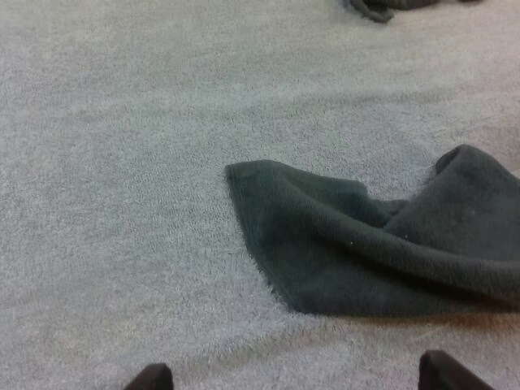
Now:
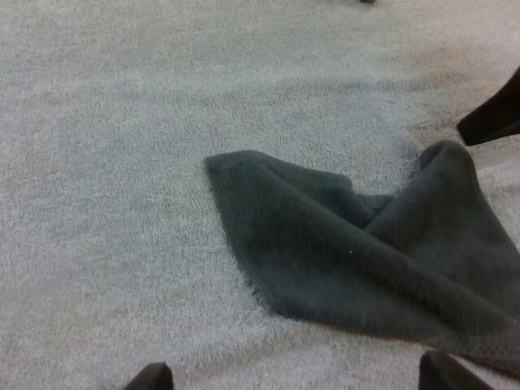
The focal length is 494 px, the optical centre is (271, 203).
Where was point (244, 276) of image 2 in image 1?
[264, 276]
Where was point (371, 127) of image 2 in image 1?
[386, 136]
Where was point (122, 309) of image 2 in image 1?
[149, 305]
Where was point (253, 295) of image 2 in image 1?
[272, 293]
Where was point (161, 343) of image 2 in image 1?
[185, 336]
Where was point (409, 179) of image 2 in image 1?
[425, 184]
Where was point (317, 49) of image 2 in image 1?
[332, 66]
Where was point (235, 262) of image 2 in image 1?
[254, 263]
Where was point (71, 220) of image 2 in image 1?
[103, 224]
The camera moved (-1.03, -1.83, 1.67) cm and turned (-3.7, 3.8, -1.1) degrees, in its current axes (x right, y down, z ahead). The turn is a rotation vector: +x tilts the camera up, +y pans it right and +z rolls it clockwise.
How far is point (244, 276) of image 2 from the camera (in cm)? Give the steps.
In image 1: (264, 276)
Lens distortion: small
With the camera's turn undone = (264, 276) rotated by (3.7, -3.8, 1.1) degrees = (230, 243)
Parallax in y = 243 - 276 = -33 px
Pixels from centre = 243 - 203 = 40 px
Depth = (focal length * move down - pixels from centre * move ahead) / parallax = (494 * (-1.83) - 40 * 1.67) / (-33) = (-904.02 - 66.8) / (-33) = -970.82 / (-33) = 29.4 cm
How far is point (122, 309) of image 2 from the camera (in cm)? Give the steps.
In image 1: (149, 305)
Lens distortion: small
With the camera's turn undone = (149, 305) rotated by (3.7, -3.8, 1.1) degrees = (114, 271)
Parallax in y = 271 - 309 = -38 px
Pixels from centre = 271 - 203 = 68 px
Depth = (focal length * move down - pixels from centre * move ahead) / parallax = (494 * (-1.83) - 68 * 1.67) / (-38) = (-904.02 - 113.56) / (-38) = -1017.58 / (-38) = 26.8 cm
